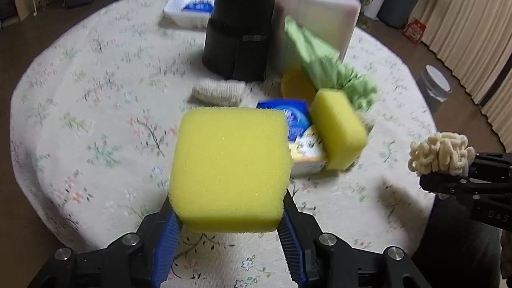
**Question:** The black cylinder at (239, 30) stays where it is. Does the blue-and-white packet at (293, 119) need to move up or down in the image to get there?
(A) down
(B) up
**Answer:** (B) up

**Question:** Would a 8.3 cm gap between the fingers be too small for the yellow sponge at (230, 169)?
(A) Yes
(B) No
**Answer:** (B) No

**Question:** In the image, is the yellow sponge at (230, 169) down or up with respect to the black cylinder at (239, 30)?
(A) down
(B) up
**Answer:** (A) down

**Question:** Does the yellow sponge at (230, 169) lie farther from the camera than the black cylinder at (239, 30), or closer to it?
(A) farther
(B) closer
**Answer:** (B) closer

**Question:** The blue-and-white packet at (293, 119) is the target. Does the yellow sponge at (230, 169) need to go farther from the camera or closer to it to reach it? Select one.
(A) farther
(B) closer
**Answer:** (A) farther

